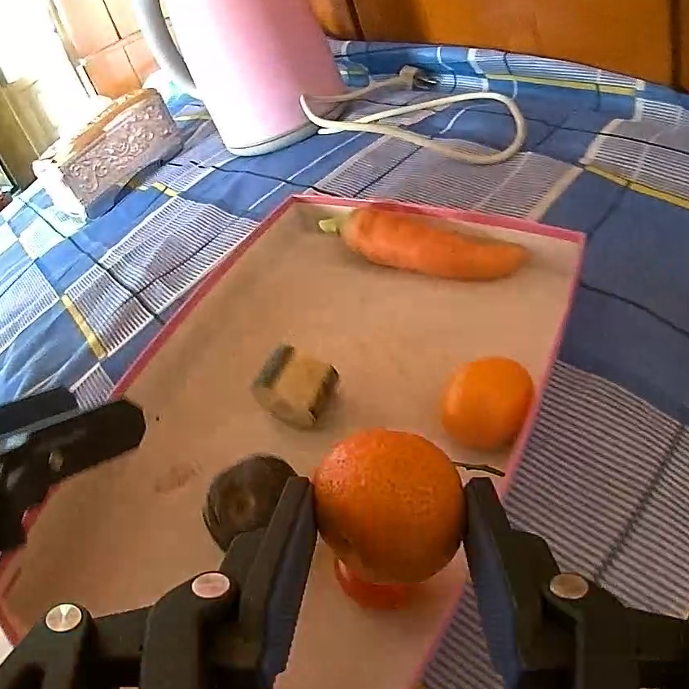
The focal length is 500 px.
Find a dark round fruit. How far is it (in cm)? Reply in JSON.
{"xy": [242, 495], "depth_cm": 18.4}
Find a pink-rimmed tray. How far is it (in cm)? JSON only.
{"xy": [115, 536], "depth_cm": 20.7}
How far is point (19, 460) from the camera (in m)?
0.11
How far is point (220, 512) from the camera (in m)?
0.18
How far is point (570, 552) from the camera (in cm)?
16.8
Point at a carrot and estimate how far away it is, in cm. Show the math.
Position in the image: (391, 238)
Endpoints: (416, 271), (427, 220)
Size in the image = sqrt((427 - 416)**2 + (271 - 220)**2) = 52 px
True size ~ 2.9 cm
Distance from the camera = focal length * true size / size in the image = 500 * 2.9 / 52 = 27.9 cm
